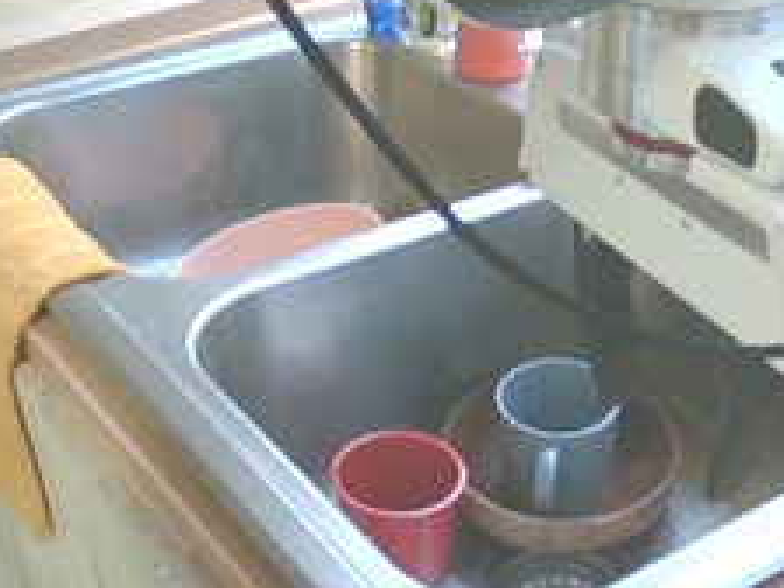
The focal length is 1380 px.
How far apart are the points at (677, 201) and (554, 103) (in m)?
0.089
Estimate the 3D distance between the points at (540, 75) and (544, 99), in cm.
1.1
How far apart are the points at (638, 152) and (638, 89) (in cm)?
6.1
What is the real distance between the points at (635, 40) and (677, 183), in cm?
7.0
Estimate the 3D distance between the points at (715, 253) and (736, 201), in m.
0.025
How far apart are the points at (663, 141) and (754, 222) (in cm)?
4.6
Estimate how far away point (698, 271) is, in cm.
53.9
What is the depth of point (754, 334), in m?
0.525
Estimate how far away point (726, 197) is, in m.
0.512
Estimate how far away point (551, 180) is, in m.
0.617
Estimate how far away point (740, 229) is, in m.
0.511
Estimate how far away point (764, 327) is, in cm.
51.3
